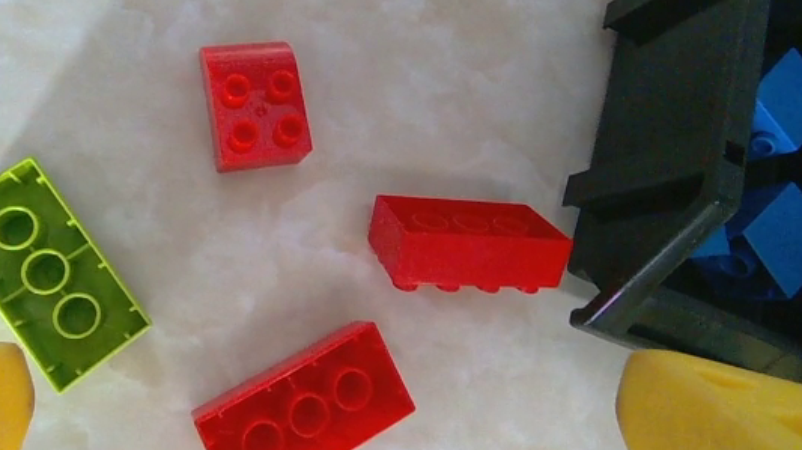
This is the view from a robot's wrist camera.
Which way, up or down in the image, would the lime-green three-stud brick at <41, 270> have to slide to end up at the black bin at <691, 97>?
Up.

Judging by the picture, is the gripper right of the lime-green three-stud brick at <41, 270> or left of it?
Right.

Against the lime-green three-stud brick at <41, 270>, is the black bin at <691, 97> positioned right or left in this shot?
Right.

